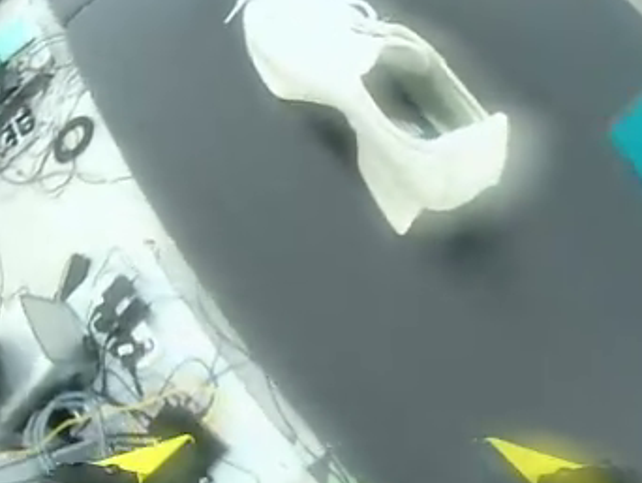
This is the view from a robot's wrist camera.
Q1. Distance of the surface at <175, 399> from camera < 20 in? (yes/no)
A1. no

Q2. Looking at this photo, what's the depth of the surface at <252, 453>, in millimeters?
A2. Maybe 863 mm.

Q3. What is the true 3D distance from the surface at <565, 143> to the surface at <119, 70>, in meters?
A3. Straight line: 0.479 m.

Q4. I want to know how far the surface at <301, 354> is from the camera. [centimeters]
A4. About 28.9 cm from the camera.

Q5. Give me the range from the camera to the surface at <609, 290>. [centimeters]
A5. It's about 28.2 cm away.

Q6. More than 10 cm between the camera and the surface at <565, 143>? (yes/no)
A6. yes

